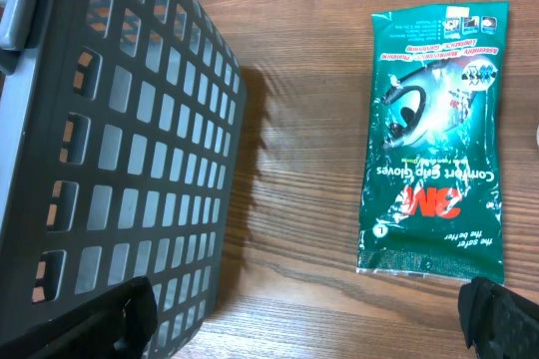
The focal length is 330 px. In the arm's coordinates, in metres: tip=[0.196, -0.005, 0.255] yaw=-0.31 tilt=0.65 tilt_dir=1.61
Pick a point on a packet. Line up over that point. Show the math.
Packet: pixel (432, 198)
Spot straight below the gripper: (371, 247)
Error right in the picture ≈ 0.063 m
Error up in the picture ≈ 0.050 m
Picture right, in the arm's axes = (cos(yaw), sin(yaw)) = (cos(-0.31), sin(-0.31)) = (0.952, -0.305)
Picture up, in the arm's axes = (-sin(yaw), cos(yaw)) = (0.305, 0.952)
Move = error right * picture right + error up * picture up = 0.063 * (0.952, -0.305) + 0.050 * (0.305, 0.952) = (0.075, 0.028) m
Goal = tip + move = (0.196, -0.005) + (0.075, 0.028) = (0.271, 0.023) m
Distance to move = sqrt(0.075^2 + 0.028^2) = 0.080 m
Lined up to begin with (within 0.02 m)? 0.080 >= 0.02, so no
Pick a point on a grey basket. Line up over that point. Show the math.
Grey basket: pixel (117, 128)
Spot straight below the gripper: (371, 247)
Error right in the picture ≈ -0.137 m
Error up in the picture ≈ 0.078 m
Picture right, in the arm's axes = (cos(yaw), sin(yaw)) = (cos(-0.31), sin(-0.31)) = (0.952, -0.305)
Picture up, in the arm's axes = (-sin(yaw), cos(yaw)) = (0.305, 0.952)
Move = error right * picture right + error up * picture up = -0.137 * (0.952, -0.305) + 0.078 * (0.305, 0.952) = (-0.107, 0.116) m
Goal = tip + move = (0.196, -0.005) + (-0.107, 0.116) = (0.089, 0.111) m
Distance to move = sqrt((-0.107)^2 + 0.116^2) = 0.158 m
Lined up to begin with (within 0.02 m)? 0.158 >= 0.02, so no
